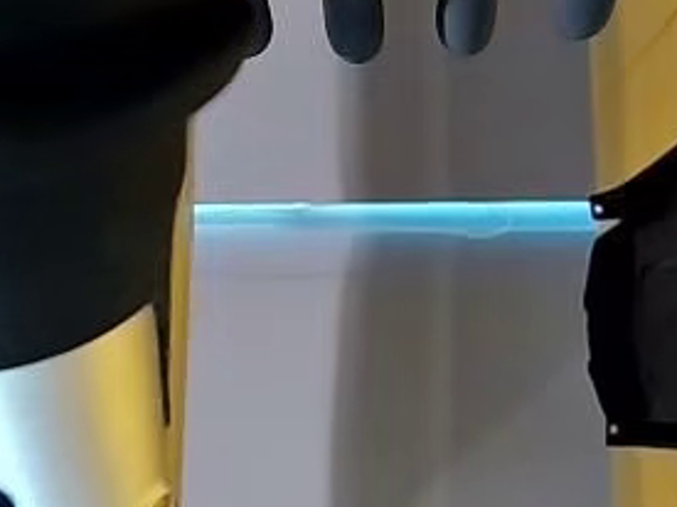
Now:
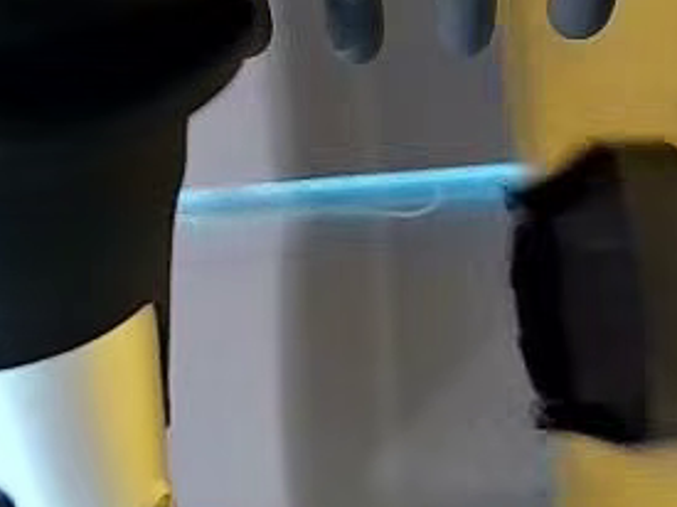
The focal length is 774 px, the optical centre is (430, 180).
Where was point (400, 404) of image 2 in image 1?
[453, 437]
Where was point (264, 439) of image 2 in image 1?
[314, 461]
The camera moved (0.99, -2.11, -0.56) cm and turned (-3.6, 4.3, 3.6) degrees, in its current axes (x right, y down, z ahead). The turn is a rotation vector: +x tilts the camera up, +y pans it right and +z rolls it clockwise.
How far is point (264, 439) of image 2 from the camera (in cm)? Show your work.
Same point in image 1: (314, 461)
Lens distortion: small
With the camera's turn undone = (314, 461) rotated by (3.6, -4.3, -3.6) degrees = (273, 419)
Disparity in y = 419 - 439 = -20 px
Pixels from centre = 419 - 180 = 239 px
Depth = (focal length * move down - pixels from centre * move ahead) / disparity = (774 * (-2.11) - 239 * (-0.56)) / (-20) = (-1633.14 - (-133.84)) / (-20) = -1499.3 / (-20) = 75.0 cm
